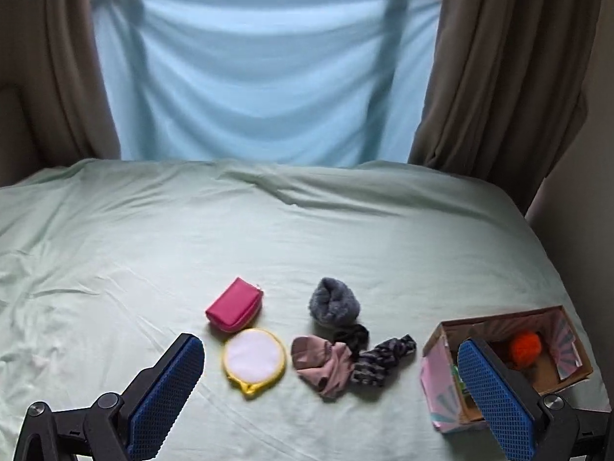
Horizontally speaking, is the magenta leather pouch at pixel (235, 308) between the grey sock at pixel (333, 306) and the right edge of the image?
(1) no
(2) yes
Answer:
1
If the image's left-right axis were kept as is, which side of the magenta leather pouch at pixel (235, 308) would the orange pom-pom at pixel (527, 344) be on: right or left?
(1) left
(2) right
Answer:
2
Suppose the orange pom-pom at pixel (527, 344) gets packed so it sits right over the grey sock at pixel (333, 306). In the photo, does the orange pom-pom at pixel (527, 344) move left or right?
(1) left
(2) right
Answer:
1
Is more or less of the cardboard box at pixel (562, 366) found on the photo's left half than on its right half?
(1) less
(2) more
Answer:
1
